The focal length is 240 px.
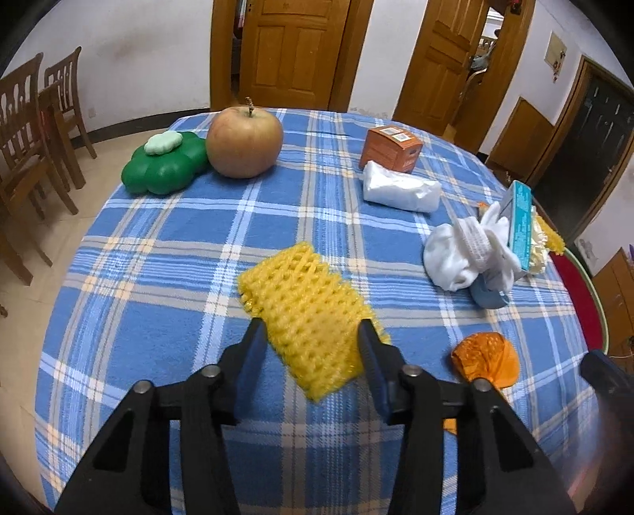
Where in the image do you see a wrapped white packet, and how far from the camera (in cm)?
[400,186], 19.3 cm

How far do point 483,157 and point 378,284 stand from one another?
2.543 metres

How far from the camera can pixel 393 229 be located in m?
0.190

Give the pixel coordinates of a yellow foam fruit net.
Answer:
(305, 313)

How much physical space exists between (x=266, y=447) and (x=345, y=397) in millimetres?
47

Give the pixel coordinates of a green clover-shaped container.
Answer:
(167,164)

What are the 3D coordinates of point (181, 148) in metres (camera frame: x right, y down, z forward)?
(-0.121, -0.104, 0.182)

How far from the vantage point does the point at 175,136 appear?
0.176 m

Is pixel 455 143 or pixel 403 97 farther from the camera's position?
pixel 455 143

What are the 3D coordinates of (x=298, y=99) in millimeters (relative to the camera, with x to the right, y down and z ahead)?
(-127, -1291, 1626)

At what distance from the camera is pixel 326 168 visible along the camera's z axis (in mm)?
230

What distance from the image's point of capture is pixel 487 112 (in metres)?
1.453

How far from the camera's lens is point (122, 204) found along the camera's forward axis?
16.5 centimetres

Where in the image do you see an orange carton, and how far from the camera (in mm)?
(390, 149), 200 mm

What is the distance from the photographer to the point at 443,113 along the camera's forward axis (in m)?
1.843

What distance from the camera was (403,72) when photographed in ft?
4.036

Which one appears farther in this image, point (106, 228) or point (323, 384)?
point (106, 228)

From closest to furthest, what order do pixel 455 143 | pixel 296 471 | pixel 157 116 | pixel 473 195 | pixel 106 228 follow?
1. pixel 296 471
2. pixel 106 228
3. pixel 473 195
4. pixel 157 116
5. pixel 455 143

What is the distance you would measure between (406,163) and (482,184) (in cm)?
17.7

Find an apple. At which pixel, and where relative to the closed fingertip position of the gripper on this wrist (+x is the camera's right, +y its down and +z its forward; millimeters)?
(244, 137), offset (-53, -131, 34)

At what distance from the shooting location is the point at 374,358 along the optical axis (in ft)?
0.284

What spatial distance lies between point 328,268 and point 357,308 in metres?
0.028
